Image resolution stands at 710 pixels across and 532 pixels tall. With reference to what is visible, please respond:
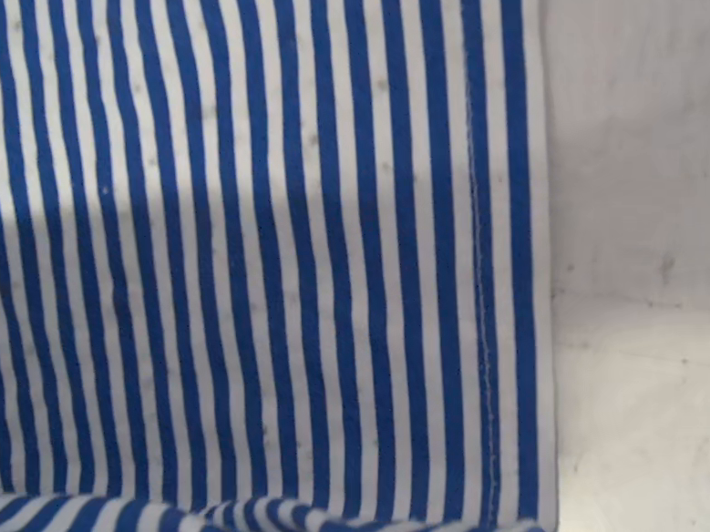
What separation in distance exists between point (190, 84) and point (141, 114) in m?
0.016

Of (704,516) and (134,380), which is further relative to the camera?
(134,380)

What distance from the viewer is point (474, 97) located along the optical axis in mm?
146

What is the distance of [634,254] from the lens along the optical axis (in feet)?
0.462

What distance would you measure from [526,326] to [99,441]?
125 millimetres

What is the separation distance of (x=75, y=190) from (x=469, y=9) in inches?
4.50

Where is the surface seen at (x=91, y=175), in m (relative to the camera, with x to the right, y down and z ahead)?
(-0.072, -0.023, 0.174)

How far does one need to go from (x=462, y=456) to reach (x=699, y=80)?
9.9 cm

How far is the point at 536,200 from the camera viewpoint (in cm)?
14.5

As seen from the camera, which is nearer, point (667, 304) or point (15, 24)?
point (667, 304)

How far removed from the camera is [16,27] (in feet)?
0.574

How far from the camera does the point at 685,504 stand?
14.3 centimetres

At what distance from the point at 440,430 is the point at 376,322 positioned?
1.21 inches

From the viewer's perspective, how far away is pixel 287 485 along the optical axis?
0.166 meters

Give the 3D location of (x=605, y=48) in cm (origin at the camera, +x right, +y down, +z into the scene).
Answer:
(5.7, -4.5, 13.9)

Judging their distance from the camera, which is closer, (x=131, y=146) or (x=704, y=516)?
(x=704, y=516)

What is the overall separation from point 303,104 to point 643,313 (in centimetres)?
9.5

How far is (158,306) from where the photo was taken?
6.79 inches

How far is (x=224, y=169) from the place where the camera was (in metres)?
0.164

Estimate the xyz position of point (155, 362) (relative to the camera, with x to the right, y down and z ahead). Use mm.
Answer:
(-56, 26, 174)

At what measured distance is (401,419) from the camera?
0.157 m
